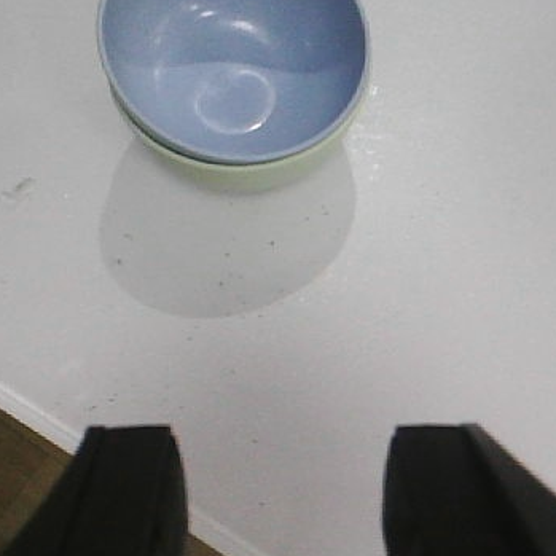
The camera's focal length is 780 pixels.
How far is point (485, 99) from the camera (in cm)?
46.1
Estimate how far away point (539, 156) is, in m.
0.443
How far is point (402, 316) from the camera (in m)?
0.401
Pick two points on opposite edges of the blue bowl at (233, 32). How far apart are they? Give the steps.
Real span ~ 13.4 cm
Edge pixels: (99, 42), (367, 42)
Span in pixels = 367 - 99 = 268 px
